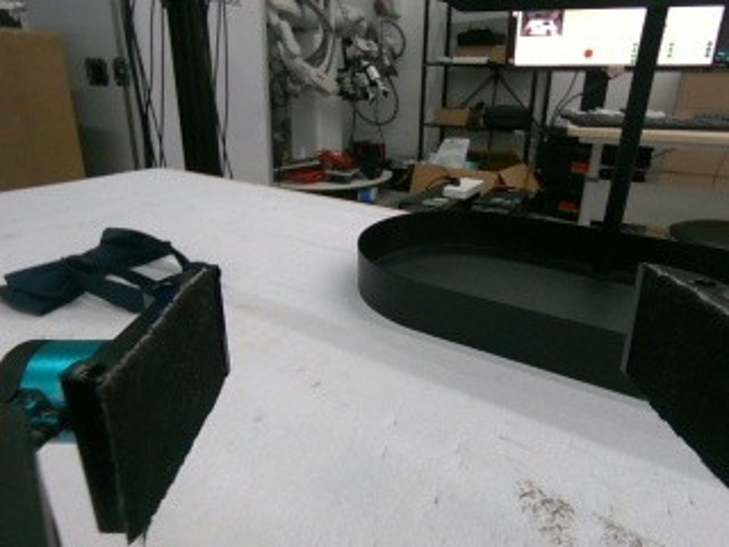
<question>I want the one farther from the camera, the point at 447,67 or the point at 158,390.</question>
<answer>The point at 447,67.</answer>
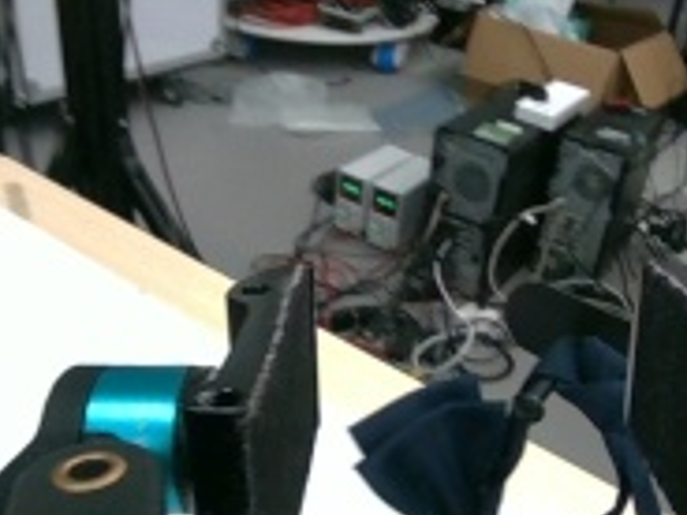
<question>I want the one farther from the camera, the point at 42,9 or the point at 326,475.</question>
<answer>The point at 42,9.</answer>
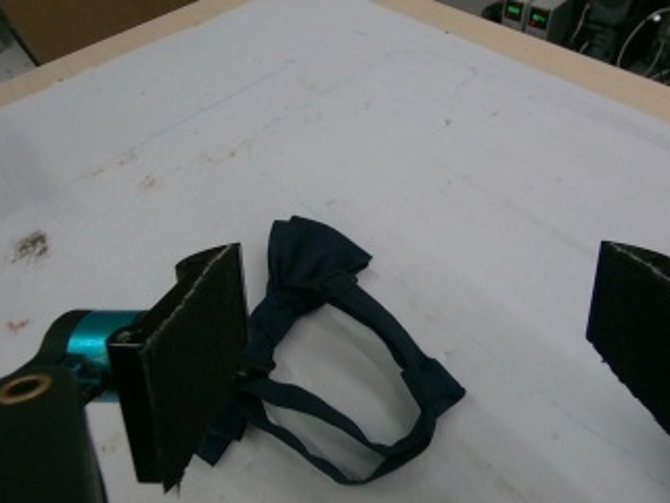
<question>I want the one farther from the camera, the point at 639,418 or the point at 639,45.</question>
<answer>The point at 639,45.</answer>
